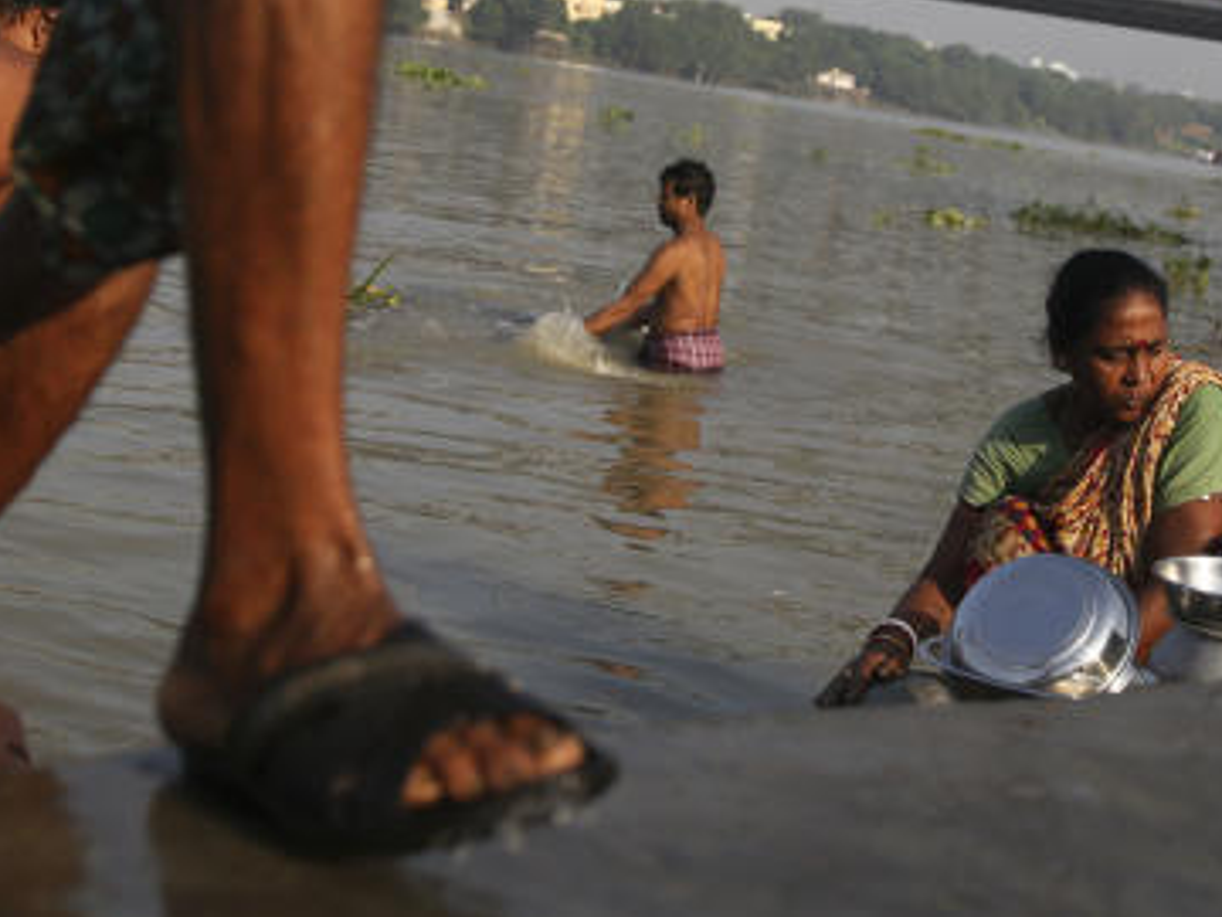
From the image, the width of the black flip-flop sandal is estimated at 0.10 m.
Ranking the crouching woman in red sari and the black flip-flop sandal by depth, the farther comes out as the crouching woman in red sari.
